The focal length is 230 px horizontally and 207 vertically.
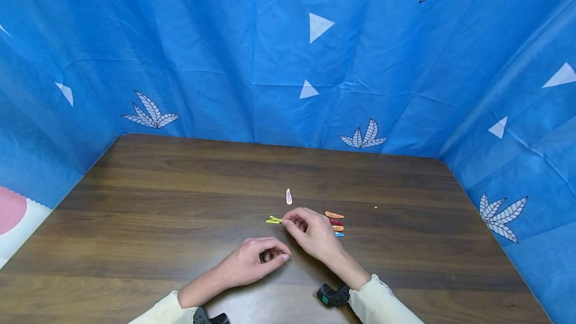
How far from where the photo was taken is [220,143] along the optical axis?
0.701 metres

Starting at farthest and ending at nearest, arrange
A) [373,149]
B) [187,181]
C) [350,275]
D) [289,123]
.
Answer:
[373,149] > [289,123] > [187,181] > [350,275]

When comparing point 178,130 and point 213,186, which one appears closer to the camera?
point 213,186

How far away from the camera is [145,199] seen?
52.3 centimetres

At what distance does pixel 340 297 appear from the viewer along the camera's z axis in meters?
0.380

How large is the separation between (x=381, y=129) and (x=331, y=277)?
451 millimetres

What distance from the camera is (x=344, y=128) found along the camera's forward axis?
65.5 cm

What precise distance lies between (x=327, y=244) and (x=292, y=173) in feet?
0.847

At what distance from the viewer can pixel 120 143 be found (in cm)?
64.5

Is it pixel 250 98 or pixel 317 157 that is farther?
pixel 317 157

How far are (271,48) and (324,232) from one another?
41.8 cm

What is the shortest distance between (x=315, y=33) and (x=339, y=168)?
0.376 m

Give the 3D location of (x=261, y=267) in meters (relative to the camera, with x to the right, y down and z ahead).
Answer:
(-0.046, 0.201, 0.387)

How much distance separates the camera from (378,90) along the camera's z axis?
555 millimetres

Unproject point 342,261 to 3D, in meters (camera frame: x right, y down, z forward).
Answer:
(0.095, 0.193, 0.390)

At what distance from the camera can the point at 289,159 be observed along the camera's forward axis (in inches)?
26.22

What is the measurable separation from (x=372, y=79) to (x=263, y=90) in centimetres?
25.6

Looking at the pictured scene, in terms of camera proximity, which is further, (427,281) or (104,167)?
(104,167)

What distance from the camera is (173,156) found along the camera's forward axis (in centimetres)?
62.6

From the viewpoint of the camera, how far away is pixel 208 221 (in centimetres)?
49.6

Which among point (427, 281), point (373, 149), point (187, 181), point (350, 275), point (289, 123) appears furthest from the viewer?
point (373, 149)

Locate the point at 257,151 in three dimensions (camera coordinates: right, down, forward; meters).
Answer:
(-0.092, -0.033, 0.683)

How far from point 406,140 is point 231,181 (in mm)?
524
